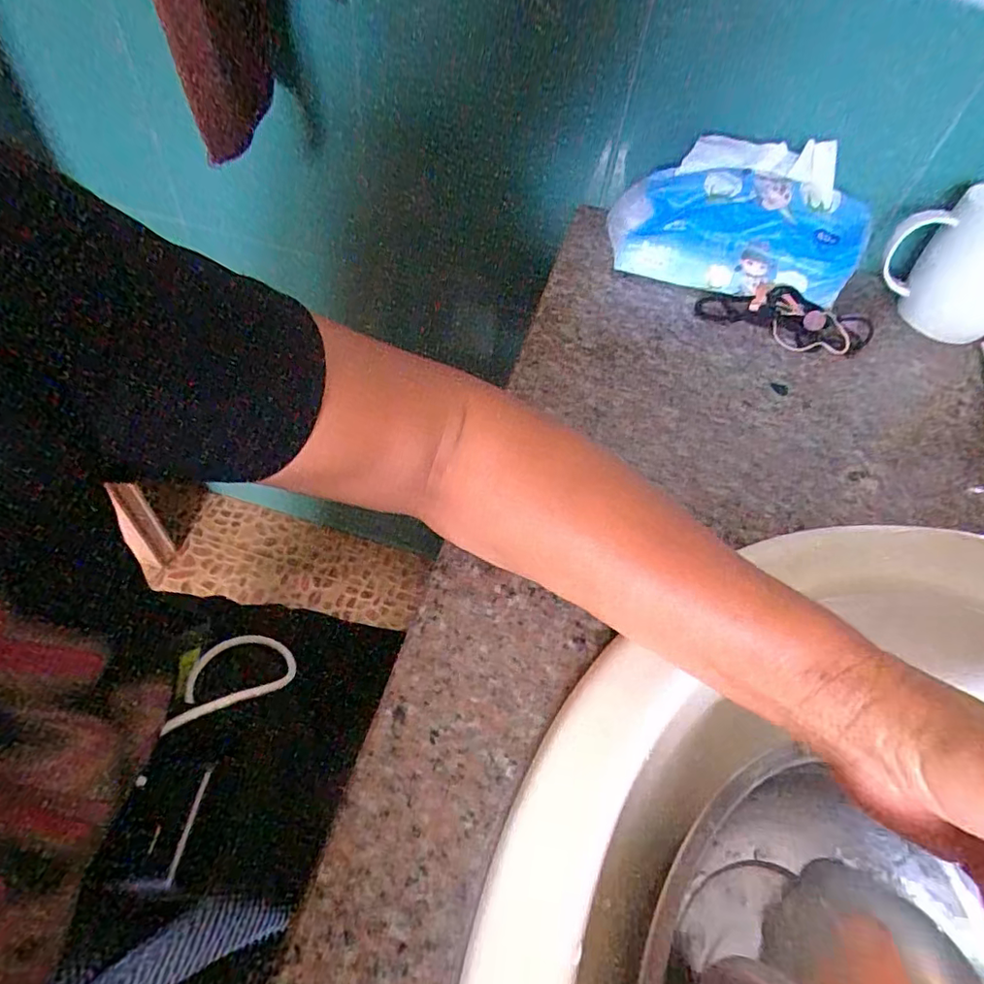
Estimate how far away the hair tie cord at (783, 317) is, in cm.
46.5
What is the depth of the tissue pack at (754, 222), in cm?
47.1
